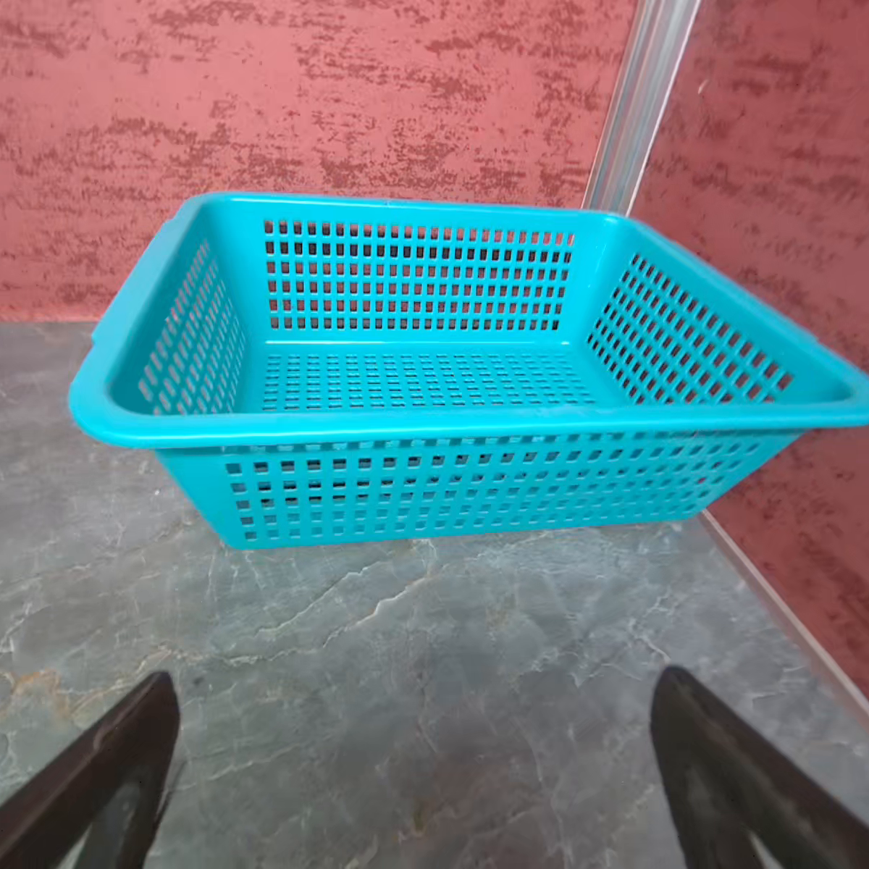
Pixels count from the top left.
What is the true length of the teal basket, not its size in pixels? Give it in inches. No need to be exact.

14

